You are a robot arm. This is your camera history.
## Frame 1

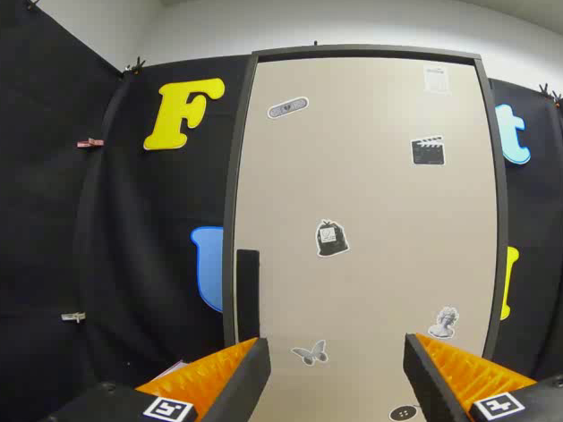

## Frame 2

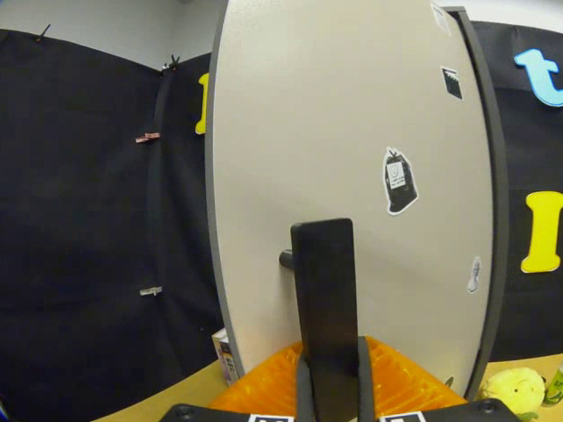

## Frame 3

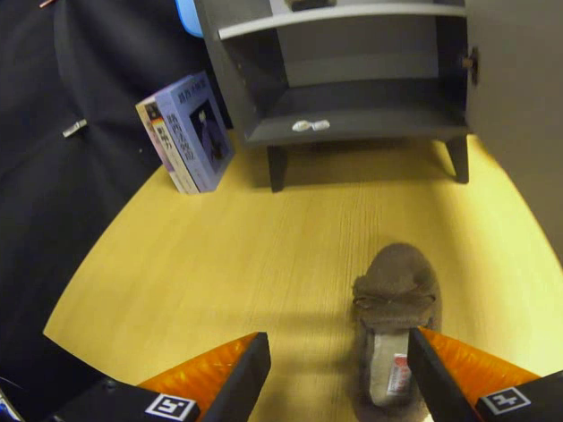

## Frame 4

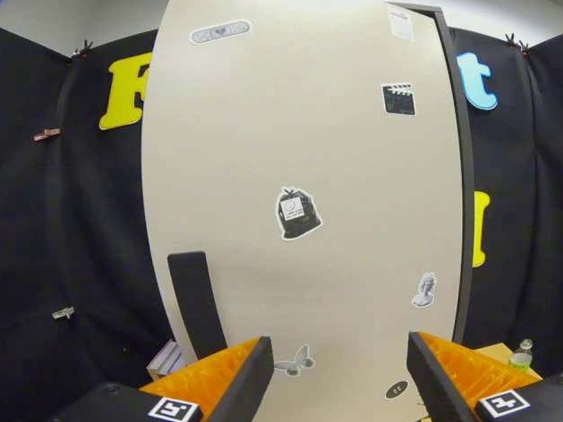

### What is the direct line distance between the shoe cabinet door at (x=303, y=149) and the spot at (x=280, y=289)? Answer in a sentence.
distance from the shoe cabinet door at (x=303, y=149) to the spot at (x=280, y=289) is roughly 16.1 centimeters

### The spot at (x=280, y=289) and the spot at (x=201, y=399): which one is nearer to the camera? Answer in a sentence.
From the camera's viewpoint, the closer of the spot at (x=280, y=289) and the spot at (x=201, y=399) is the spot at (x=201, y=399).

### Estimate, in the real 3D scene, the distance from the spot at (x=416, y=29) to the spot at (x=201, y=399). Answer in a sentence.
The spot at (x=416, y=29) and the spot at (x=201, y=399) are 47.6 centimeters apart.

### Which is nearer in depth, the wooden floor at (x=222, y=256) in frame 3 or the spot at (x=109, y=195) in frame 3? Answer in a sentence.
The nearer to the camera, of the wooden floor at (x=222, y=256) in frame 3 and the spot at (x=109, y=195) in frame 3, is the wooden floor at (x=222, y=256) in frame 3.

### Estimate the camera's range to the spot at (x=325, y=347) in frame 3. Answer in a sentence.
Measured from the camera, the spot at (x=325, y=347) in frame 3 is 31.2 centimeters away.

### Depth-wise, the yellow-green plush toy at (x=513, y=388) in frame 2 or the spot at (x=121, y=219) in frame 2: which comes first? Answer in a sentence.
Of the yellow-green plush toy at (x=513, y=388) in frame 2 and the spot at (x=121, y=219) in frame 2, nearest the camera position is the yellow-green plush toy at (x=513, y=388) in frame 2.

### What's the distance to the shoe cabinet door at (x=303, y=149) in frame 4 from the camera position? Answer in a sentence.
The photo places the shoe cabinet door at (x=303, y=149) in frame 4 at a depth of 28.0 centimeters.

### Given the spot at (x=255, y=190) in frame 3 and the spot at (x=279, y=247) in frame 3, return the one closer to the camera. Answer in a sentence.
When the spot at (x=255, y=190) in frame 3 and the spot at (x=279, y=247) in frame 3 are compared by distance to the camera, the closer is the spot at (x=279, y=247) in frame 3.

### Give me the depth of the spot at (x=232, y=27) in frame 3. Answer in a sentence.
Looking through the camera, the spot at (x=232, y=27) in frame 3 is about 33.5 centimeters away.

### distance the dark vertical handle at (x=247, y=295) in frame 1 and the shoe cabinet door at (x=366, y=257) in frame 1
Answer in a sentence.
The dark vertical handle at (x=247, y=295) in frame 1 and the shoe cabinet door at (x=366, y=257) in frame 1 sit about 16.4 centimeters from each other.

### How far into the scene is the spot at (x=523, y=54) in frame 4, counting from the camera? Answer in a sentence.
The range from the camera to the spot at (x=523, y=54) in frame 4 is 75.7 centimeters.

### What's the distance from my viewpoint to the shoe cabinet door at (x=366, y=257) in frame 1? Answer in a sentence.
The distance from the camera to the shoe cabinet door at (x=366, y=257) in frame 1 is 34.3 centimeters.

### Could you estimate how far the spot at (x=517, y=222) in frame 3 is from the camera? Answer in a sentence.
The spot at (x=517, y=222) in frame 3 appears at a camera distance of 33.2 centimeters.

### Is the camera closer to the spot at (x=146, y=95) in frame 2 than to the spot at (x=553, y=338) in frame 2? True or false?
False.

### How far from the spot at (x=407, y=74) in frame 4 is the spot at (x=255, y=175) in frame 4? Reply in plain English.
Straight-line distance, the spot at (x=255, y=175) in frame 4 to the spot at (x=407, y=74) in frame 4: 23.2 centimeters.

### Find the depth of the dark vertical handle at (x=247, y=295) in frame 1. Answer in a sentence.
The dark vertical handle at (x=247, y=295) in frame 1 appears at a camera distance of 37.0 centimeters.

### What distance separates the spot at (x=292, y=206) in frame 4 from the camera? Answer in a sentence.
Looking through the camera, the spot at (x=292, y=206) in frame 4 is about 28.1 centimeters away.

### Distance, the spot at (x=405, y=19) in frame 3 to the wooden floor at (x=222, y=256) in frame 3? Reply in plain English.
Straight-line distance, the spot at (x=405, y=19) in frame 3 to the wooden floor at (x=222, y=256) in frame 3: 65.9 centimeters.

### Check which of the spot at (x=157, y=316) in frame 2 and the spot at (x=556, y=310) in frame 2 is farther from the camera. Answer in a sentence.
Of the spot at (x=157, y=316) in frame 2 and the spot at (x=556, y=310) in frame 2, the one farther from the camera is the spot at (x=157, y=316) in frame 2.

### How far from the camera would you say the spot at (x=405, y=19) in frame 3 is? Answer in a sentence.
The spot at (x=405, y=19) in frame 3 is at a depth of 46.1 centimeters.

